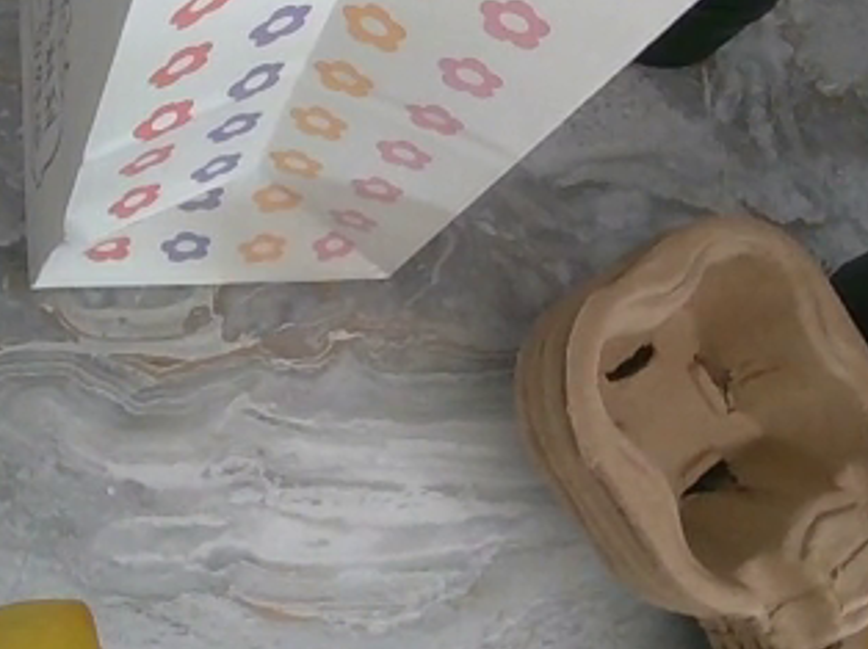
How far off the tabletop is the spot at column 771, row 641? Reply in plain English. Relative to the tabletop, the height of the spot at column 771, row 641 is 6.3 centimeters.
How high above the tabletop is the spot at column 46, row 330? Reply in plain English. Relative to the tabletop, the height of the spot at column 46, row 330 is 0.0 centimeters.
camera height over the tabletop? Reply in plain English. The camera is 33.3 centimeters above the tabletop.
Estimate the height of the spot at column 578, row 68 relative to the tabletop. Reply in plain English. The spot at column 578, row 68 is 15.8 centimeters above the tabletop.
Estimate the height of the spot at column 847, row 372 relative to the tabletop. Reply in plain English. The spot at column 847, row 372 is 6.0 centimeters above the tabletop.
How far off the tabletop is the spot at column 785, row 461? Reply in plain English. Measured up from the tabletop, the spot at column 785, row 461 is at 4.0 centimeters.
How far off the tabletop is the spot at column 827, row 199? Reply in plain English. Measured up from the tabletop, the spot at column 827, row 199 is at 0.0 centimeters.
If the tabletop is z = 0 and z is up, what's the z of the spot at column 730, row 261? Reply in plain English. Measured up from the tabletop, the spot at column 730, row 261 is at 6.8 centimeters.
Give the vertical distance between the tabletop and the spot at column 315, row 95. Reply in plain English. Measured up from the tabletop, the spot at column 315, row 95 is at 10.1 centimeters.
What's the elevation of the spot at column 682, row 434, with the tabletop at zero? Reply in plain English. Measured up from the tabletop, the spot at column 682, row 434 is at 3.0 centimeters.
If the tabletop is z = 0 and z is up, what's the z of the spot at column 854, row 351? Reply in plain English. Measured up from the tabletop, the spot at column 854, row 351 is at 6.3 centimeters.
